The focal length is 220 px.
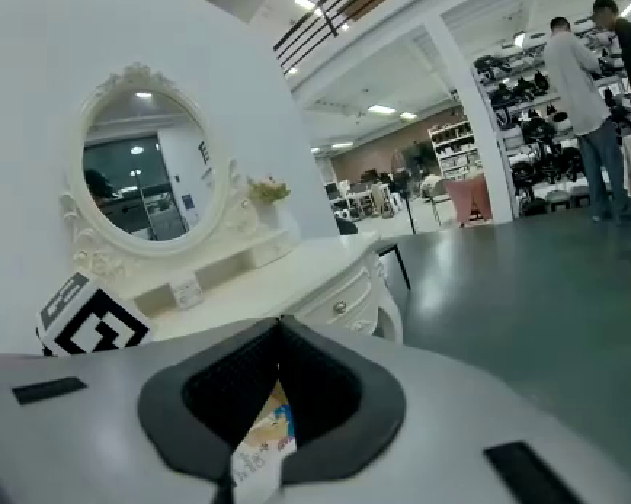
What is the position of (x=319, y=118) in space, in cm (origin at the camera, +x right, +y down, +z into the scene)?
(12.7, -238.2, 349.2)

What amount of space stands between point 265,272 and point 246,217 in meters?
0.259

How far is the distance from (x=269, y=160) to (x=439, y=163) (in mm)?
5229

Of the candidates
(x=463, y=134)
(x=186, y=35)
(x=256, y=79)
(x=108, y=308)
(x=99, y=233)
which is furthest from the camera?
(x=463, y=134)

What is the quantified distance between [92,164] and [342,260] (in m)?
0.798

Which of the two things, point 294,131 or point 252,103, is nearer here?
point 252,103

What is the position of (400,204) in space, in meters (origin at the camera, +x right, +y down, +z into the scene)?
(1.788, -0.950, 4.438)

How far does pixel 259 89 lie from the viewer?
87.5 centimetres

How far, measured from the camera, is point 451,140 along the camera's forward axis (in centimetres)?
440.8

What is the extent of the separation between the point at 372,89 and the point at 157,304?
4.271 metres

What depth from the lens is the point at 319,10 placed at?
2.072m

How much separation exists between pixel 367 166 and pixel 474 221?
2.839 meters

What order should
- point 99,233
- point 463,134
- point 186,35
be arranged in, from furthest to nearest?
point 463,134
point 186,35
point 99,233

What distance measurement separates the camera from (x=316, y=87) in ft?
8.510

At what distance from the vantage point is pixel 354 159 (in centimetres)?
454.6

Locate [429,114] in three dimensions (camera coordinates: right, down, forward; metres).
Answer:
(2.839, -3.120, 4.376)

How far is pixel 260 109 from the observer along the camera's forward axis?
0.879 m

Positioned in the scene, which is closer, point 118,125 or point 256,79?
point 118,125

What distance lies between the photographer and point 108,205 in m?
0.474

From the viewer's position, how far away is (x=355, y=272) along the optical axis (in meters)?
0.589

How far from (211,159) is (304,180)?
1.649 ft

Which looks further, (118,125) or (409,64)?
(409,64)

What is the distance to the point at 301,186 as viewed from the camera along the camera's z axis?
3.479 feet
